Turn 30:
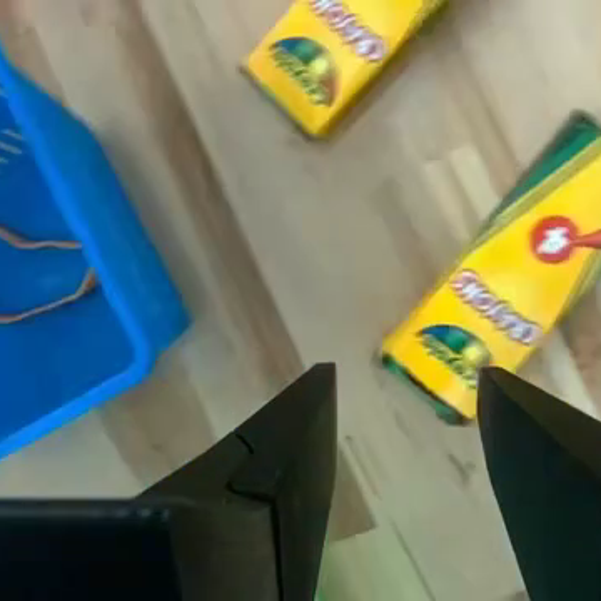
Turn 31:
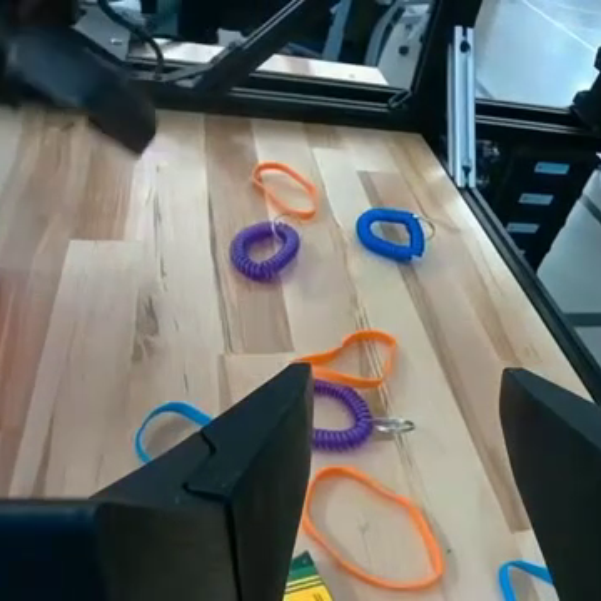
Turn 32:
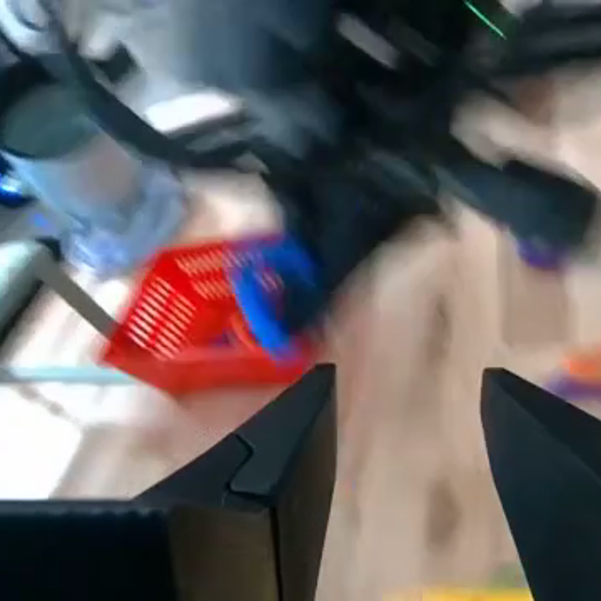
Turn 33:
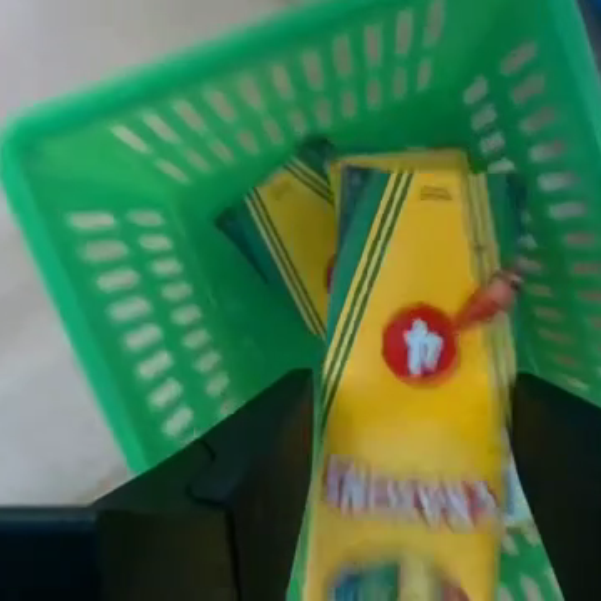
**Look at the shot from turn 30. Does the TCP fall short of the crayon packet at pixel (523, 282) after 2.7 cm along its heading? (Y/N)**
Y

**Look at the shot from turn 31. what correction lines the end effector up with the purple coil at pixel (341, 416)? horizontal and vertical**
2.0 cm left, 9.8 cm down

